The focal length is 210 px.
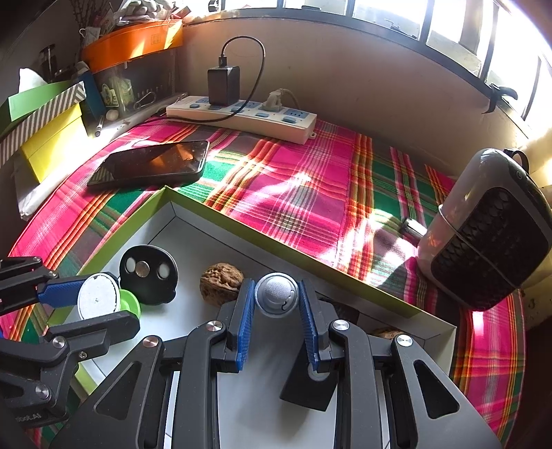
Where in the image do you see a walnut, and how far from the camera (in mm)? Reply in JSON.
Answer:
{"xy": [220, 283], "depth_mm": 119}

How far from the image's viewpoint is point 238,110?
264 millimetres

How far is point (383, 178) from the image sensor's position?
25.0 cm

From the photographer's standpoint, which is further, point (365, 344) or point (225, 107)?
point (225, 107)

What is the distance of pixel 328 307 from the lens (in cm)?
9.4

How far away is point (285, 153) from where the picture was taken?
25.3cm

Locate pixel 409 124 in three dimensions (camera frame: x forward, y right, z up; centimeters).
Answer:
(30.1, 25.2, 20.1)

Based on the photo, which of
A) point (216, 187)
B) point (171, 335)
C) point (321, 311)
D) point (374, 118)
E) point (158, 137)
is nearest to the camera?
point (321, 311)

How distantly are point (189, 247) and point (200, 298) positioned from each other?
43 millimetres

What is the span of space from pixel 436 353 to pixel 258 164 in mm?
250

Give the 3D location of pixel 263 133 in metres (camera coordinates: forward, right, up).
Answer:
(0.279, -0.016, 0.138)

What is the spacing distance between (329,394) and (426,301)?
12.3cm

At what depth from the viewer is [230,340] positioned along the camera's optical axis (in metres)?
0.073

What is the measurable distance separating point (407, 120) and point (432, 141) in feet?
0.213

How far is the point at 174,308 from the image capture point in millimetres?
126

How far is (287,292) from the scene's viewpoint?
11.2cm

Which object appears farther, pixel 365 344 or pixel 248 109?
pixel 248 109

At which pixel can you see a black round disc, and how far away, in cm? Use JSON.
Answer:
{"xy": [149, 273], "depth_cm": 11.7}

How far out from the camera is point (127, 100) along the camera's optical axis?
0.316 metres
